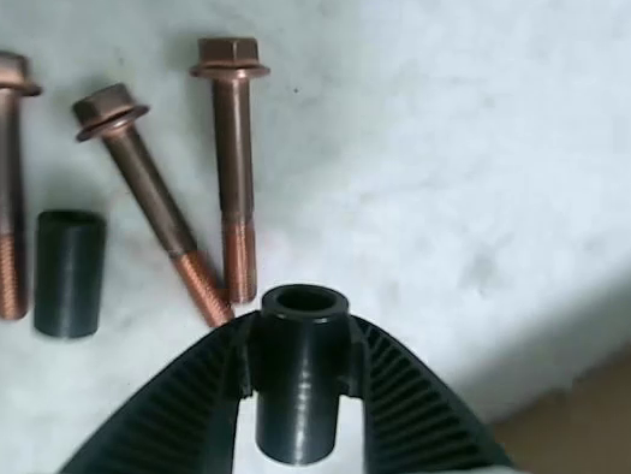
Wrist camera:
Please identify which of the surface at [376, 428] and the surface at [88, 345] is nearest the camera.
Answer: surface at [376, 428]
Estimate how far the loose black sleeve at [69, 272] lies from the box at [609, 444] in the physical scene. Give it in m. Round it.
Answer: 0.15
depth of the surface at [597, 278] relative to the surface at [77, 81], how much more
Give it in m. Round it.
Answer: 0.03
